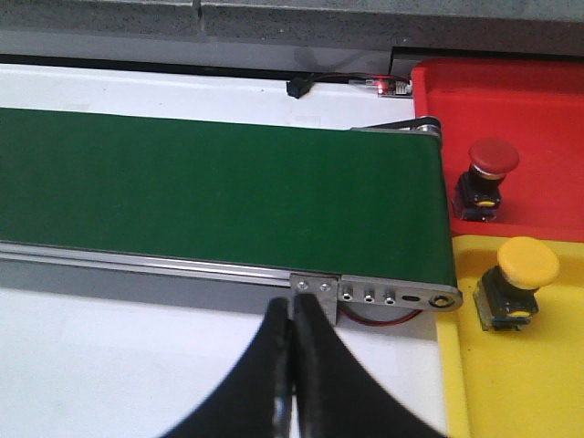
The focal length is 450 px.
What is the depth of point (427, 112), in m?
0.465
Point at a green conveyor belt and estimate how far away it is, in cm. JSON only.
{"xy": [288, 198], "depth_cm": 34.0}
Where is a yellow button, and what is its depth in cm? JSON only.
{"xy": [530, 265], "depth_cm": 28.5}
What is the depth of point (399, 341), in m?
0.336
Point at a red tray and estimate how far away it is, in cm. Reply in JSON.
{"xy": [526, 104], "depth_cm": 50.5}
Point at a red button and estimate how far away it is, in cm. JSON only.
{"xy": [494, 155], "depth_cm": 35.0}
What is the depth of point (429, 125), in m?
0.385
